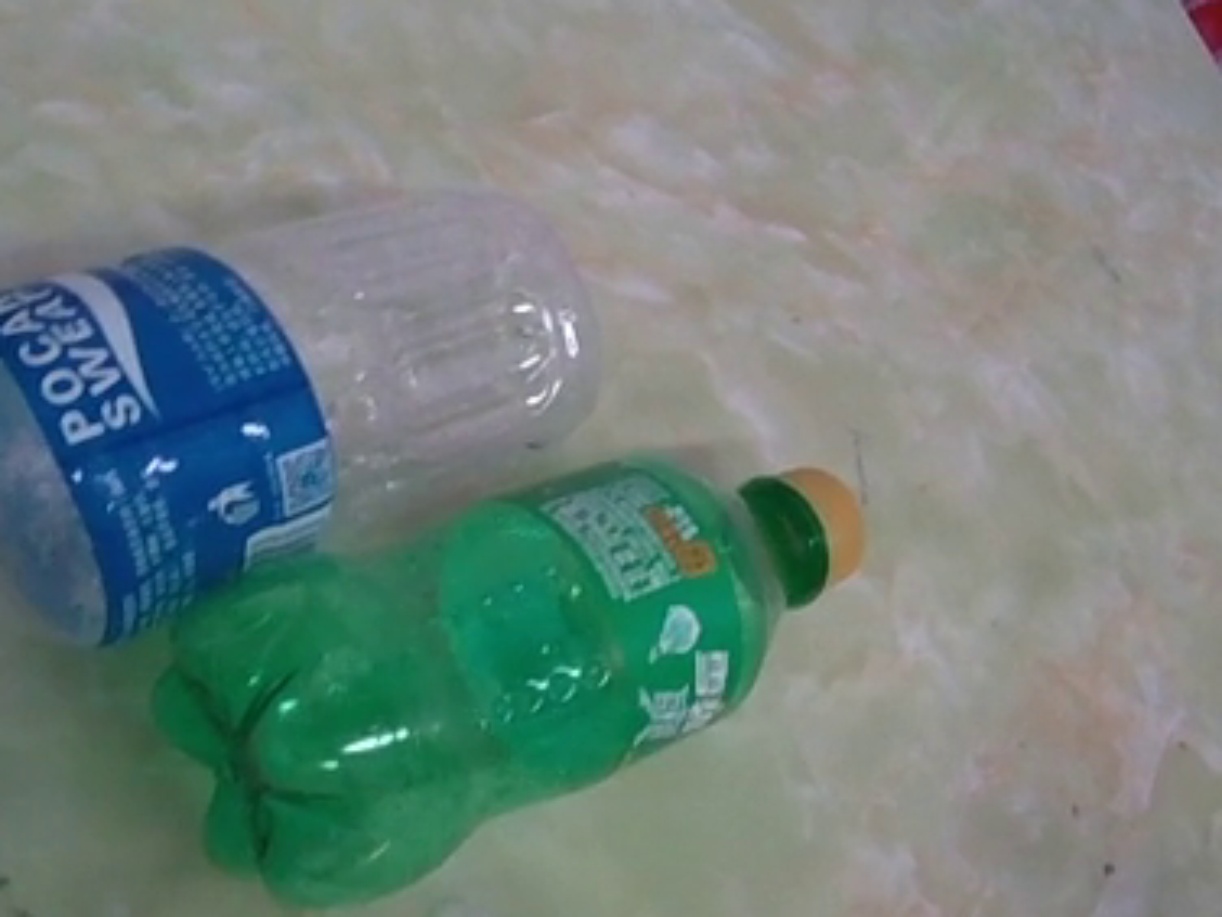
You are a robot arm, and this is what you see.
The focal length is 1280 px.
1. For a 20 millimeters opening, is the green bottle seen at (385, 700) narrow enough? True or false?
false
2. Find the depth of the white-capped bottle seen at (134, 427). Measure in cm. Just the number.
20.2
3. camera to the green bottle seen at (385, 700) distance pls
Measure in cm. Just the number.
21.2
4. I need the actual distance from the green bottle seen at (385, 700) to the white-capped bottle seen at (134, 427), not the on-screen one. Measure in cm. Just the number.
5.9
